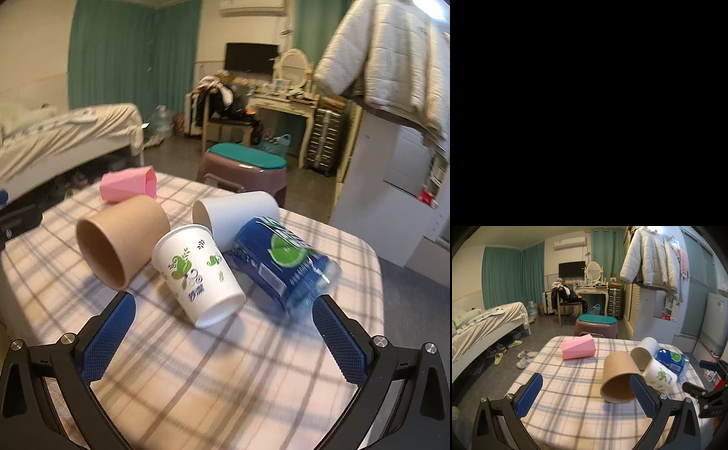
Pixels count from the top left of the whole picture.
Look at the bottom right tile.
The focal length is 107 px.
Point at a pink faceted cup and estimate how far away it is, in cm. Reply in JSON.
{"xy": [578, 348], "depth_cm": 30.4}
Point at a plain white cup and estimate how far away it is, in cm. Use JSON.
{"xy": [644, 353], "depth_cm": 25.2}
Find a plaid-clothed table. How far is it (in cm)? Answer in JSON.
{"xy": [572, 390], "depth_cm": 22.8}
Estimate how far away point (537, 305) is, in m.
2.628
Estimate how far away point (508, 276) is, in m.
2.053
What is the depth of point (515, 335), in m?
1.504
